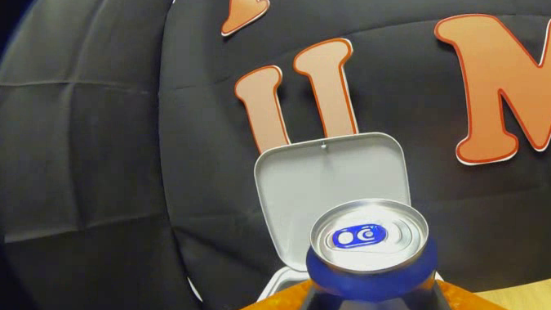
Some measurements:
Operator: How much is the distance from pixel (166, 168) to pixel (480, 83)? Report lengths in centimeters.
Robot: ~86.6 cm
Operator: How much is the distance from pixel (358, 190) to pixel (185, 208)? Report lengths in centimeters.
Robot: ~60.3 cm
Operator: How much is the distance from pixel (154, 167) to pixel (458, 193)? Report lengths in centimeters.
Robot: ~83.5 cm
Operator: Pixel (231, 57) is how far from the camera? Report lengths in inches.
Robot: Approximately 28.3 in.
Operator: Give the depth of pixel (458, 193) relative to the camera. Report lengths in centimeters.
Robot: Roughly 40.6 cm from the viewpoint.
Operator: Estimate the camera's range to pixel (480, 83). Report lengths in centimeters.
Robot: About 34.6 cm.
